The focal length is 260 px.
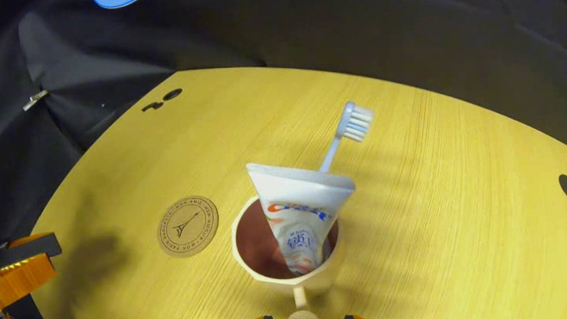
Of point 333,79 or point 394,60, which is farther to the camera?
point 333,79

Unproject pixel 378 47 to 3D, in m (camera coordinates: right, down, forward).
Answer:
(0.148, -0.222, 0.362)

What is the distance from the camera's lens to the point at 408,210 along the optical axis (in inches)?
9.24

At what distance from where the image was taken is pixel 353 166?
11.58 inches

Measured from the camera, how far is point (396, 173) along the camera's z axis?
0.897 ft

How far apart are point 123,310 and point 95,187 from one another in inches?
11.68

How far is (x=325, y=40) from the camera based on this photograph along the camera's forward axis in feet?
1.305

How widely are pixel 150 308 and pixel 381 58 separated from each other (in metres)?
0.529

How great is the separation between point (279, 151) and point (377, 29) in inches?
10.69

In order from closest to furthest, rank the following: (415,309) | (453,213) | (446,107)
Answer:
1. (415,309)
2. (453,213)
3. (446,107)

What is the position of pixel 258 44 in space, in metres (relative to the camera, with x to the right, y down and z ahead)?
(-0.057, -0.282, 0.482)

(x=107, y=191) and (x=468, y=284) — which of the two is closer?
(x=468, y=284)

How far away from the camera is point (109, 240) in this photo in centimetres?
29.1

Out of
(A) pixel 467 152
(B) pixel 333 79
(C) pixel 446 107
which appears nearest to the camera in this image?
(A) pixel 467 152

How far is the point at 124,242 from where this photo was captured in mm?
282

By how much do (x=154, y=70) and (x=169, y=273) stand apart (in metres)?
0.663

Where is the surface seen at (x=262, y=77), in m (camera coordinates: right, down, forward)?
(-0.047, -0.207, 0.526)

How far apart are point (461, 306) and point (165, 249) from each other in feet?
1.079

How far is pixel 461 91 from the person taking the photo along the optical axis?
0.344m

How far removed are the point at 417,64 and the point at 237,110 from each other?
32.2 centimetres

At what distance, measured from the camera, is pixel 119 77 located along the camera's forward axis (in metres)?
0.620

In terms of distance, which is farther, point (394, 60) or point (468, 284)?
point (394, 60)

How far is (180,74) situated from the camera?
0.699m
